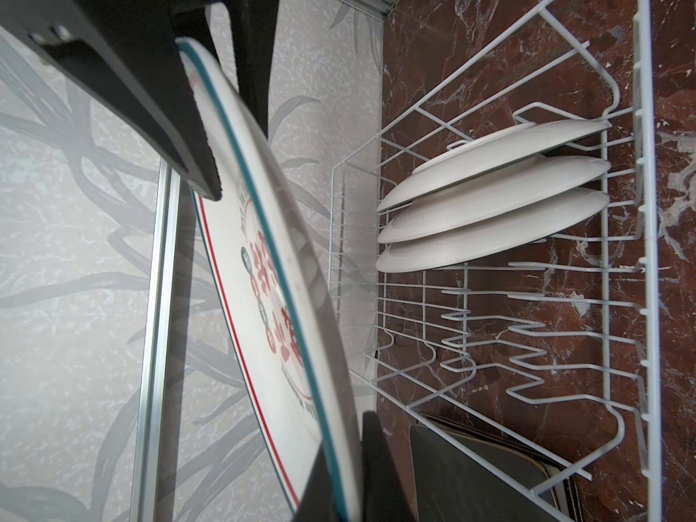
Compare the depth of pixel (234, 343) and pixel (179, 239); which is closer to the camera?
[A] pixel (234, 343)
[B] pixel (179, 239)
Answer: A
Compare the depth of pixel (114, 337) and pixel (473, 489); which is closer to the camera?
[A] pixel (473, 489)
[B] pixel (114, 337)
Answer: A
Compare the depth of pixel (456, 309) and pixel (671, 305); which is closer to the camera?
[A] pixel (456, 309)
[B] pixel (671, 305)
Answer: B
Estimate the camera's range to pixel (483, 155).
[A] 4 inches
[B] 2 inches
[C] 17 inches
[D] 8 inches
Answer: D
